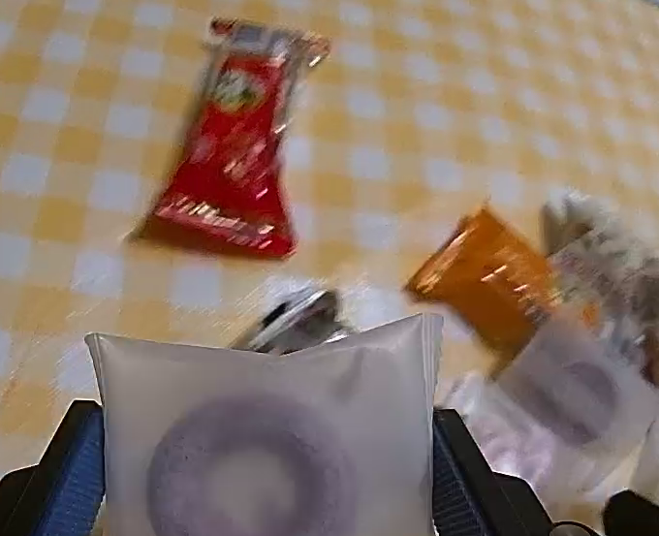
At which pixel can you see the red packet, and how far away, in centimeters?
(240, 160), 26.4 centimeters

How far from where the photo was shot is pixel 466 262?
11.30 inches

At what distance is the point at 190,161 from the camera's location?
0.26 m

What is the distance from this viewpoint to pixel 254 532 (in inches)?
4.35

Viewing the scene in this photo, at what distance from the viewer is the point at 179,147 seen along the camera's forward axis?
0.28 metres

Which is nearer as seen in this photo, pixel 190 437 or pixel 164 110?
pixel 190 437

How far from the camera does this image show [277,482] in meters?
0.11

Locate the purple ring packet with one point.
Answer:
(260,470)

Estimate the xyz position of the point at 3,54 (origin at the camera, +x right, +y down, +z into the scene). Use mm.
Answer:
(-160, -107, 267)

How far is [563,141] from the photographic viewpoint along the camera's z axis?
1.226 ft

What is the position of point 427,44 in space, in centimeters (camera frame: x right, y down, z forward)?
(6.4, -14.0, 37.2)

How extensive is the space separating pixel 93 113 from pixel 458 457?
0.24m

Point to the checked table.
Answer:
[90, 131]

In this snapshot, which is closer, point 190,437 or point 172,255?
point 190,437

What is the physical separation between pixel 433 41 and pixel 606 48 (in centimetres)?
16.9

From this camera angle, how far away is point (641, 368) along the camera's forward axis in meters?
0.31

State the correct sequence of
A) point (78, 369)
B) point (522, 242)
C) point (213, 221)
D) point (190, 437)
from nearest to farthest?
point (190, 437) → point (78, 369) → point (213, 221) → point (522, 242)

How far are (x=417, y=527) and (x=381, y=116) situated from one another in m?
0.25

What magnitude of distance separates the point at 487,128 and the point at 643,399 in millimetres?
177

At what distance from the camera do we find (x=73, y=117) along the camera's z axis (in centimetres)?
26.8
